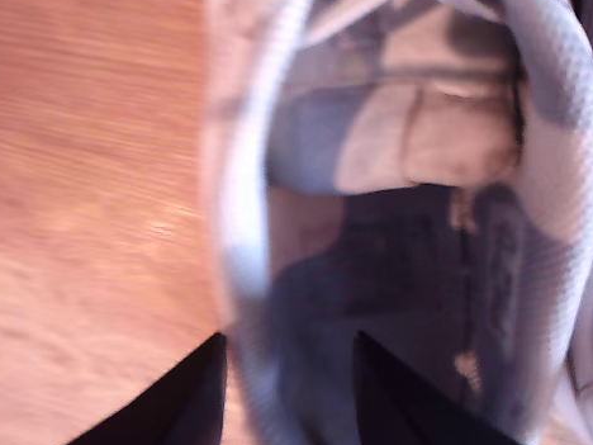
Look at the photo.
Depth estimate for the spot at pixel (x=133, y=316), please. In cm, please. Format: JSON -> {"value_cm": 21.4}
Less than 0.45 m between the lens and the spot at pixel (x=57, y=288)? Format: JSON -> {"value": true}
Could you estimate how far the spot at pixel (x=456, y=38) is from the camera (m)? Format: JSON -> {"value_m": 0.135}
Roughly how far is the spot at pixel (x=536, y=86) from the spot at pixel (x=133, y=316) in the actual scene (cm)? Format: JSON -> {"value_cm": 16.1}
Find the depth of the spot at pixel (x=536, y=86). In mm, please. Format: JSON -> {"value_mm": 107}
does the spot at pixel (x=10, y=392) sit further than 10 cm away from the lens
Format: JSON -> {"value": true}
